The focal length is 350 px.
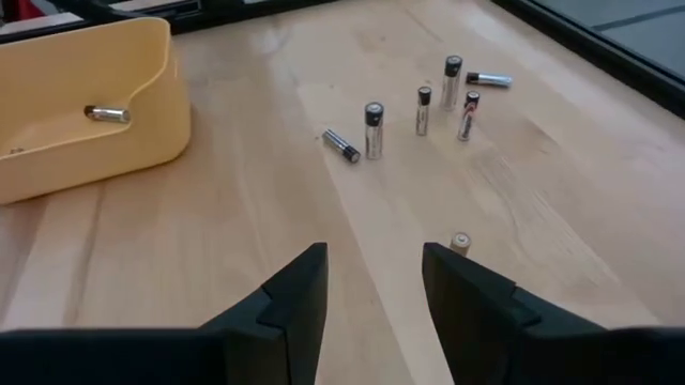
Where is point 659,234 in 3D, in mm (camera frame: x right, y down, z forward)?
(206, 28, 224)

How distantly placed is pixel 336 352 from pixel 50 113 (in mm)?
382

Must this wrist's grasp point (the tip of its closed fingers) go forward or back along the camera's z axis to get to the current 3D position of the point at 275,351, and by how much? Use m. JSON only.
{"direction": "back", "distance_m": 0.056}

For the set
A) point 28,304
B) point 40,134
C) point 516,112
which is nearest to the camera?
point 28,304

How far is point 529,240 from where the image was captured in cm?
22.9

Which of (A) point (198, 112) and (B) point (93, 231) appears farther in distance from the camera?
(A) point (198, 112)

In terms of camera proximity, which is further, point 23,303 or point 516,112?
point 516,112

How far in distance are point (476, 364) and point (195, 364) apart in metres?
0.06

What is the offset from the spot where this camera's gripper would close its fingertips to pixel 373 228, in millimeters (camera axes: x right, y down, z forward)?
(10, 7, 137)

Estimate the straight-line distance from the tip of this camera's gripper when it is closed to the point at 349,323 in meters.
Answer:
0.11

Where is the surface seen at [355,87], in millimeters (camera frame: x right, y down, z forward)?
(12, -111, 365)

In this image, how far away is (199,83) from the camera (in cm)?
39.7

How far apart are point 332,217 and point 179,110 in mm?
166

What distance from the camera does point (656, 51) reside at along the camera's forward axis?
70.37 inches

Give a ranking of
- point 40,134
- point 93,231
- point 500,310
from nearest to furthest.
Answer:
point 500,310
point 93,231
point 40,134

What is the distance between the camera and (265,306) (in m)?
0.06

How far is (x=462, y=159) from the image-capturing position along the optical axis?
11.13 inches

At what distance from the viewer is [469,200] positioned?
255mm

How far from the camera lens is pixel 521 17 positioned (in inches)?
17.10

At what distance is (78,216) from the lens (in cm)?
27.6

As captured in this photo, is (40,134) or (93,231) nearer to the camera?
(93,231)

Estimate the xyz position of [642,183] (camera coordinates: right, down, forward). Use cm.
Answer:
(21.9, -0.6, 25.2)

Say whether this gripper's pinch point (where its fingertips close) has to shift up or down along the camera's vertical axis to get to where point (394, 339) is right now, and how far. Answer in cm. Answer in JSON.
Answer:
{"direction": "down", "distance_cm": 6.5}

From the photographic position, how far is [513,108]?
12.63 inches

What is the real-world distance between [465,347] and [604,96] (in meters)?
0.35

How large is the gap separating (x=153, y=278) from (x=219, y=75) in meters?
0.26

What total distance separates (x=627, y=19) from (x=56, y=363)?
283.5cm
